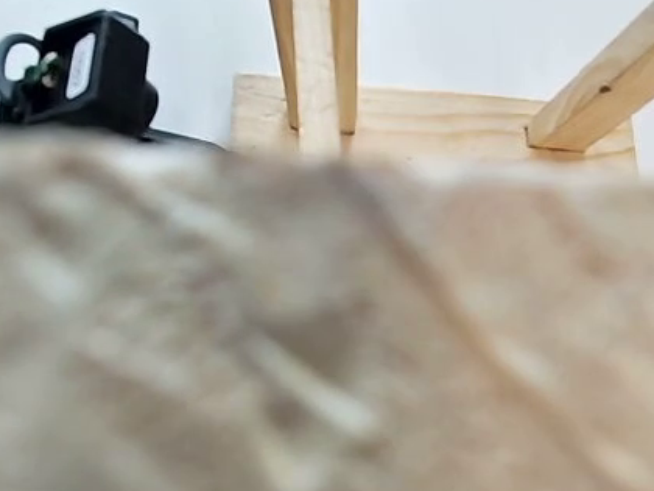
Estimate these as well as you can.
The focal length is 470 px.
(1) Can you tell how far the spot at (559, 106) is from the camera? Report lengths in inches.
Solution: 10
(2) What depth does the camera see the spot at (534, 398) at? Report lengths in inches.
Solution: 3
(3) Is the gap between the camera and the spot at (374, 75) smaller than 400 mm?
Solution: Yes.
